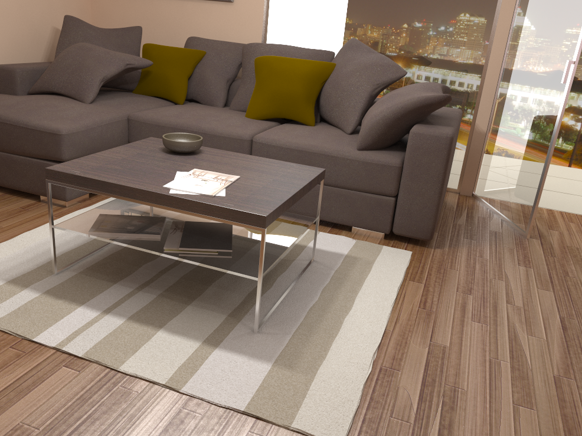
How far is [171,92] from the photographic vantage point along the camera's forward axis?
439 centimetres

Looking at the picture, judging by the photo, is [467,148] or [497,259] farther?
[467,148]

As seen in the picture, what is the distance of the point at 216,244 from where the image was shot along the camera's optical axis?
245 cm

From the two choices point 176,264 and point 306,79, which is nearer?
point 176,264

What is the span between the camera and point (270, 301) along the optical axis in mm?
2557

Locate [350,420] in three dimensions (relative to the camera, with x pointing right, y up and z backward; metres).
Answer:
(0.21, -0.71, -1.84)

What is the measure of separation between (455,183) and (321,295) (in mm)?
2469

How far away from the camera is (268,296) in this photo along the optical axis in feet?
8.55

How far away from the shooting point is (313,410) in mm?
1870

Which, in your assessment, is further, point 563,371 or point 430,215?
point 430,215

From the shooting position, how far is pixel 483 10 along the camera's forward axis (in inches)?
164

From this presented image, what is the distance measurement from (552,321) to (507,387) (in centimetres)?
71

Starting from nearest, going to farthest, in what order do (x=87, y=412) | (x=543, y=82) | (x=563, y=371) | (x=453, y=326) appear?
(x=87, y=412), (x=563, y=371), (x=453, y=326), (x=543, y=82)

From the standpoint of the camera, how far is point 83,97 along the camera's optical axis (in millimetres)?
3861

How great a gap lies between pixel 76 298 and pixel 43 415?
0.76 metres

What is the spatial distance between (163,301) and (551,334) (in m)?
1.86

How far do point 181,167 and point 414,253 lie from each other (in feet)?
5.14

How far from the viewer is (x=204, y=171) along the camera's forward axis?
2560 millimetres

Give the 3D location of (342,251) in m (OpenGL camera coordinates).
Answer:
(0.31, -0.21, -3.20)

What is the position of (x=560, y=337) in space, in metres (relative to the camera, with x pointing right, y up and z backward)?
(1.29, -0.57, -2.52)

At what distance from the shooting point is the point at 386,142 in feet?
11.2

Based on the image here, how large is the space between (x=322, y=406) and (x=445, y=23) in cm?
349

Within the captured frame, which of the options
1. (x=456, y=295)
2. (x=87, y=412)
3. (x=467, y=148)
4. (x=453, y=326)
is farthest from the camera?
(x=467, y=148)
